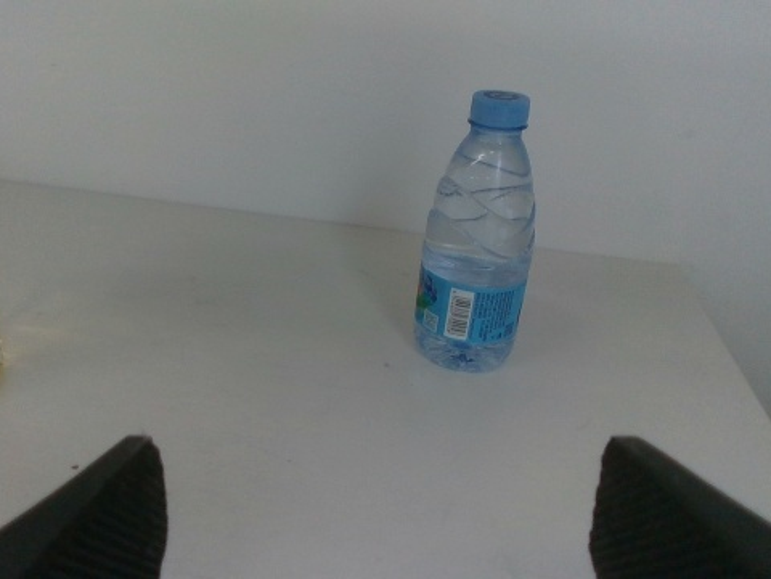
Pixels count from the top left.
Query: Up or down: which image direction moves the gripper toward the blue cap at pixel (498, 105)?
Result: up
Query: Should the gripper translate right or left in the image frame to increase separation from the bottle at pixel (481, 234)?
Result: left
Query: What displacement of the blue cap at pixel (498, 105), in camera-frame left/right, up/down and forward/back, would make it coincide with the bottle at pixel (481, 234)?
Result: left: 0.1 inches; down: 2.5 inches; forward: 1.4 inches
